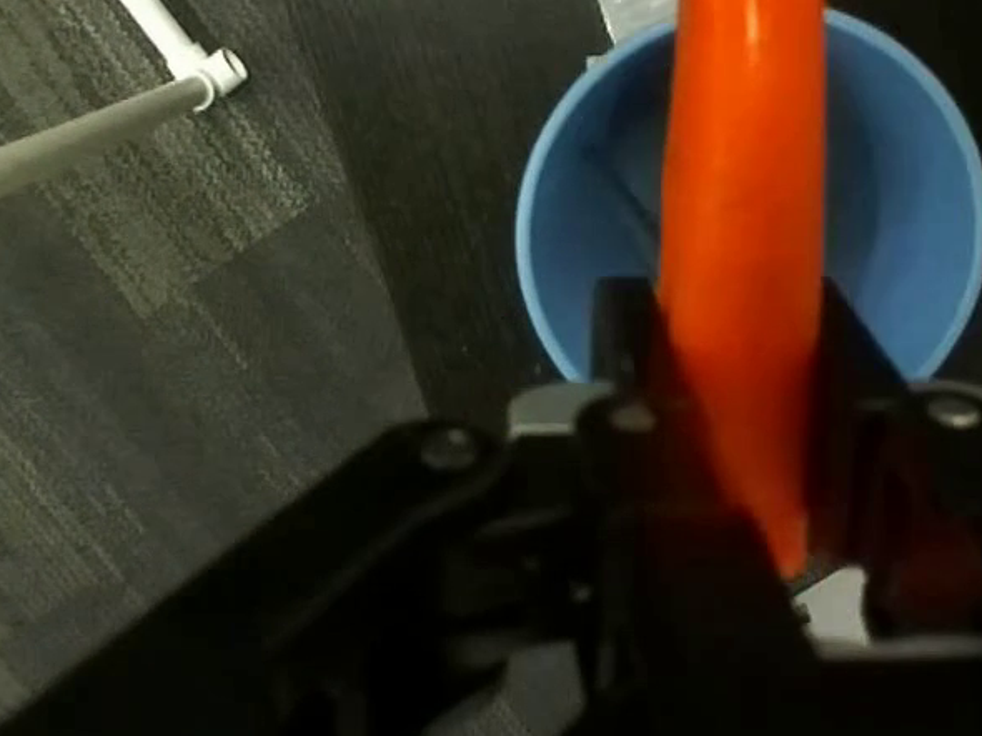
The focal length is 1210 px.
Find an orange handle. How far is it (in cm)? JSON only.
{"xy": [746, 135], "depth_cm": 15.3}
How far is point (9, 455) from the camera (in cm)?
147.3
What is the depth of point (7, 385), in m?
1.445
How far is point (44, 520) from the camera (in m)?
1.497
